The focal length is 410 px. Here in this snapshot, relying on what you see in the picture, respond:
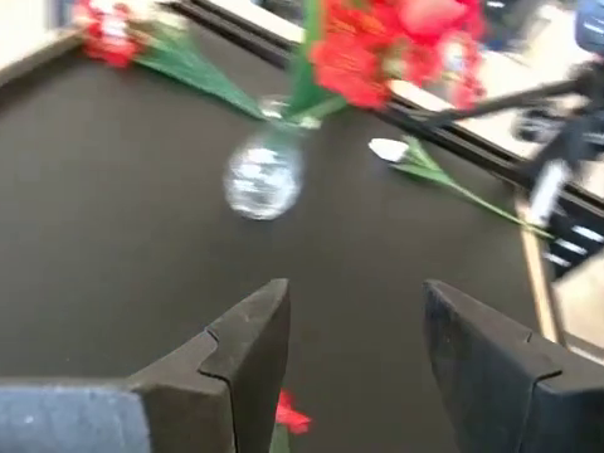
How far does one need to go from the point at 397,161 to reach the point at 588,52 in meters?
0.274

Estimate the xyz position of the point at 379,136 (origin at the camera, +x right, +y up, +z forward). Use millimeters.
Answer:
(128, 148, 667)

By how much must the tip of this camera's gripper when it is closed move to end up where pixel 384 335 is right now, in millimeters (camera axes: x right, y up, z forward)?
(70, -93, 311)

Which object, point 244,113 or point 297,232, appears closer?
point 297,232

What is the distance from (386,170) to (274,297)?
547 mm

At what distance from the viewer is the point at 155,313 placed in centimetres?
35.6

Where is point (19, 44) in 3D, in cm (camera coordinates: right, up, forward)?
(-33.1, 21.4, 49.5)

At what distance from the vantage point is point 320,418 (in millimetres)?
344

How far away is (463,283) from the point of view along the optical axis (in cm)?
51.0

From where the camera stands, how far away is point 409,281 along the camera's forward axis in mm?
481

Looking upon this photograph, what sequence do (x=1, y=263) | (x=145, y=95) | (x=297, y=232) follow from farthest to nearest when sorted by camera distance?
(x=145, y=95) > (x=297, y=232) > (x=1, y=263)

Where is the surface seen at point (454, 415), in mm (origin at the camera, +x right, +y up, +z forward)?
(33, -41, 85)

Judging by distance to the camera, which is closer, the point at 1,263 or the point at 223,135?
the point at 1,263

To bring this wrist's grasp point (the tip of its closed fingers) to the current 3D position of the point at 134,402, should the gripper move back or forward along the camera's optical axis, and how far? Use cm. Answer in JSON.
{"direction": "back", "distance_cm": 7.5}

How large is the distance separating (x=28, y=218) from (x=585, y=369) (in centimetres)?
42.7

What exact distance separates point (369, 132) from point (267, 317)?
2.029 feet

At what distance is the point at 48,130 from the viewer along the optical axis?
0.445 meters

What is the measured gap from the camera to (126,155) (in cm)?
45.9

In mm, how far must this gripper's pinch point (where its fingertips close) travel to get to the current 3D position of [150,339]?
282

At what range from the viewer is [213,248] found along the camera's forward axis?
41.9cm

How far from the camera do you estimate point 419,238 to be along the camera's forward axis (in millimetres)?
537

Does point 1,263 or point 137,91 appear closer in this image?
point 1,263

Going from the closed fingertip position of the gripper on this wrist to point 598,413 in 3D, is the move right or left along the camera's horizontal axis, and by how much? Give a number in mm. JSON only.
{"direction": "right", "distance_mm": 20}

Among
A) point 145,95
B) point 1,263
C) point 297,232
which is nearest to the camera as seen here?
point 1,263

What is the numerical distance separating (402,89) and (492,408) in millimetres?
757

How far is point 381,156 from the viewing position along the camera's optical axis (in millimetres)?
630

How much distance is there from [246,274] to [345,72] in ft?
0.699
